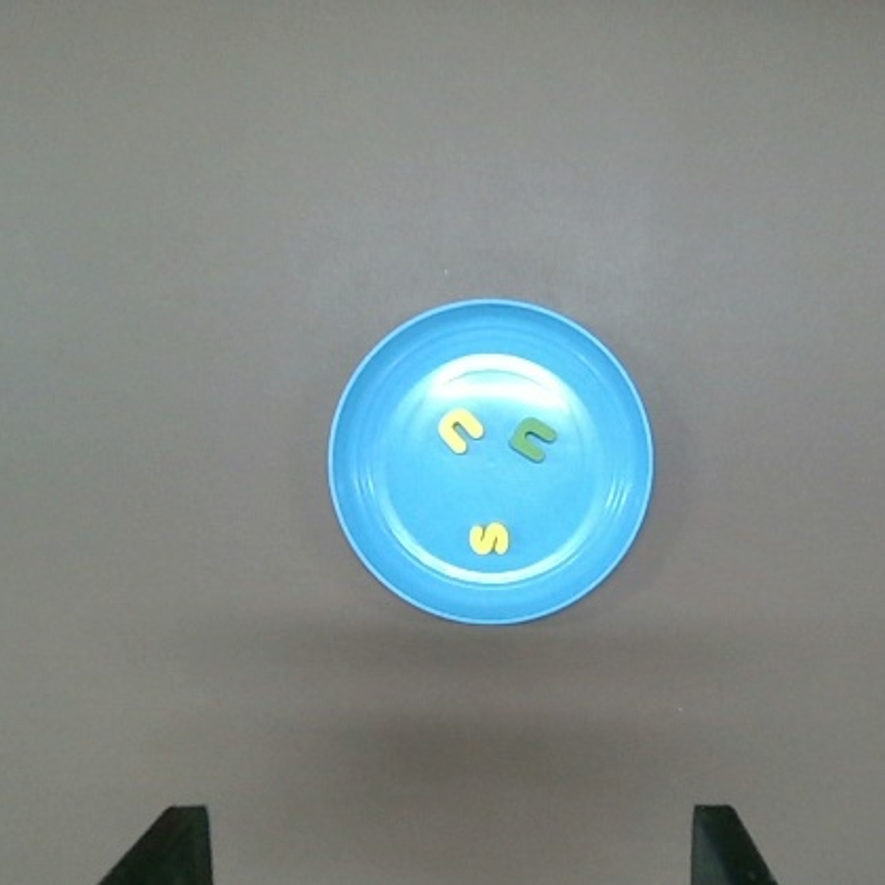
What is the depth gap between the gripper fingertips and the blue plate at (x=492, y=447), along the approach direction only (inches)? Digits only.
14.0
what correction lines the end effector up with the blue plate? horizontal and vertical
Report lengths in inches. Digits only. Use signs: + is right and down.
(0.0, -2.9)
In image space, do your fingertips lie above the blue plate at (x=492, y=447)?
no
